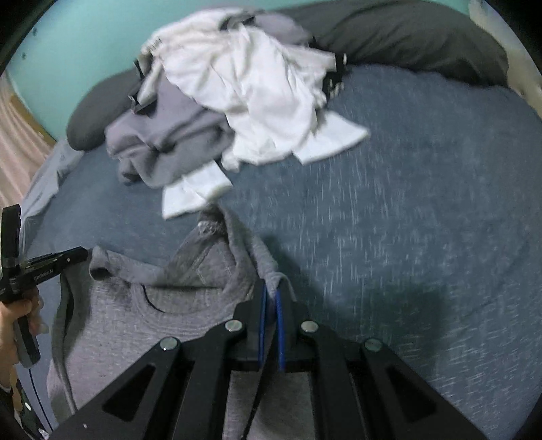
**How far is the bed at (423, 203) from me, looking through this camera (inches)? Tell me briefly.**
The camera sees the bed at (423, 203) at a depth of 6.7 inches.

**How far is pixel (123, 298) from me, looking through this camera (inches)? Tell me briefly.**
The camera sees pixel (123, 298) at a depth of 7.5 inches.

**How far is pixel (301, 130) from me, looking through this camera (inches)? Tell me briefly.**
The camera sees pixel (301, 130) at a depth of 9.9 inches.

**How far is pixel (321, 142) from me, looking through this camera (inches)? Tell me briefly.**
The camera sees pixel (321, 142) at a depth of 9.6 inches.

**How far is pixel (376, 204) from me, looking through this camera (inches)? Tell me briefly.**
The camera sees pixel (376, 204) at a depth of 7.4 inches.

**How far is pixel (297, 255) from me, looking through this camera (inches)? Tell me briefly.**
The camera sees pixel (297, 255) at a depth of 7.3 inches.

